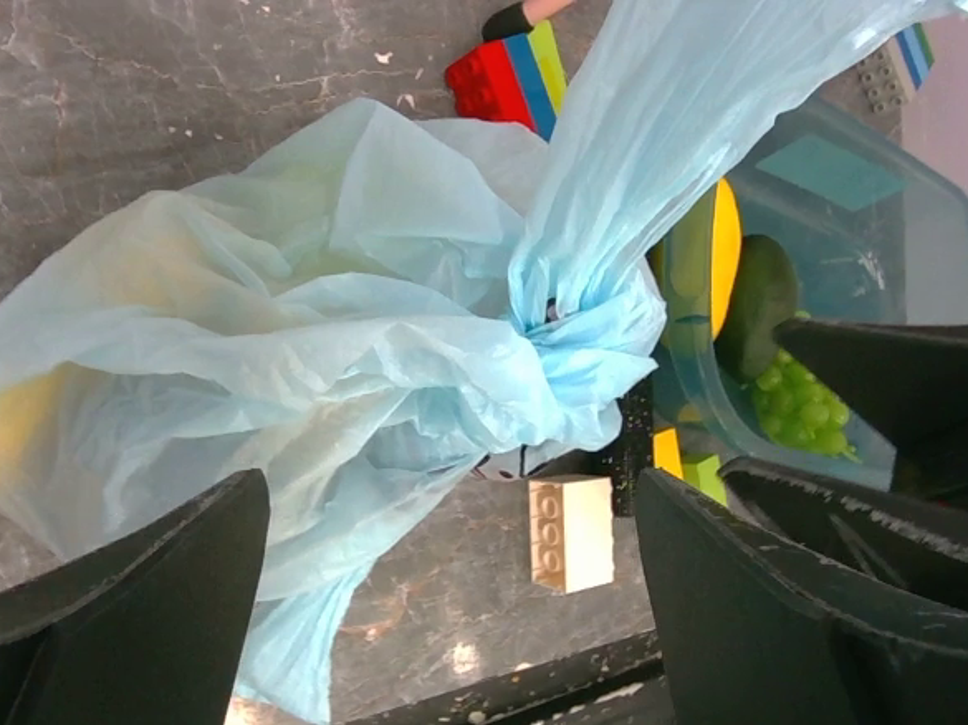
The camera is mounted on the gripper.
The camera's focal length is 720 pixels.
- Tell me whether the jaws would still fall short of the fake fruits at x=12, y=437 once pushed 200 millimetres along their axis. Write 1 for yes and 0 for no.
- 0
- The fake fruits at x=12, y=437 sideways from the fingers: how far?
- Left 147 millimetres.
